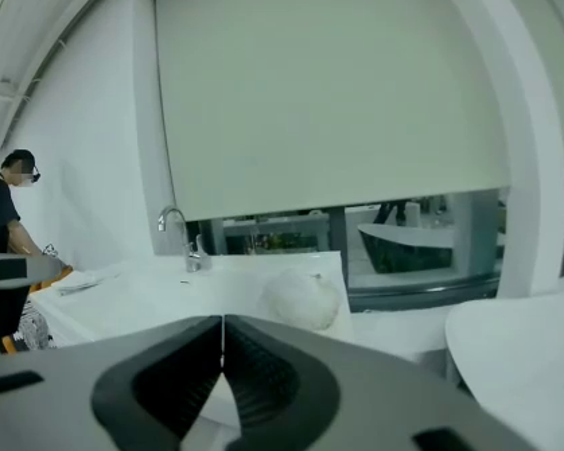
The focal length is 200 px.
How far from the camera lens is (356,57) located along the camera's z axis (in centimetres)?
65.1

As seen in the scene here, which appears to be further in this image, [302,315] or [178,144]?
[178,144]

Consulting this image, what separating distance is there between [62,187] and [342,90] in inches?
70.05

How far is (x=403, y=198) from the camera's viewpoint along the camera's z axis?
28.96 inches

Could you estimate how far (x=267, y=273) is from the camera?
24.63 inches

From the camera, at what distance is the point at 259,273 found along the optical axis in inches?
25.03

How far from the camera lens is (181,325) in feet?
0.28

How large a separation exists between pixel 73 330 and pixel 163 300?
1.192 ft

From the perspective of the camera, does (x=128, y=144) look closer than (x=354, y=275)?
Yes

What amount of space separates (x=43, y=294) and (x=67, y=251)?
93.5cm

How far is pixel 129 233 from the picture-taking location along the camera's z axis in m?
0.80

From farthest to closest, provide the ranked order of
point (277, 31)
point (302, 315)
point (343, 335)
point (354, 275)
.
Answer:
point (354, 275)
point (277, 31)
point (302, 315)
point (343, 335)

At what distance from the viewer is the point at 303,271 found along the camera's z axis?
610 millimetres

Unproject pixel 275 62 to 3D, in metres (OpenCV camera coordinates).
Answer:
(0.008, -0.666, 0.702)

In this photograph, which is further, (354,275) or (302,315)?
(354,275)

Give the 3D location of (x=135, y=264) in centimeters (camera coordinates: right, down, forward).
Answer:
(-65.0, 19.2, 75.5)

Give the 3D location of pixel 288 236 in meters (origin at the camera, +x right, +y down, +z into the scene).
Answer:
(0.049, 0.076, 1.461)

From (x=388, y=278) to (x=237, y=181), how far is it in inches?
41.62

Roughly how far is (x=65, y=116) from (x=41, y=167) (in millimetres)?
676

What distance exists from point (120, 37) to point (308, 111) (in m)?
1.11

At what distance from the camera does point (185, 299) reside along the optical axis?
61.7 cm

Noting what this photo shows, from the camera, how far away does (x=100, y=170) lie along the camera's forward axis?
0.77 meters

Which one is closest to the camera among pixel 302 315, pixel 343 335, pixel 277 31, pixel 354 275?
pixel 343 335
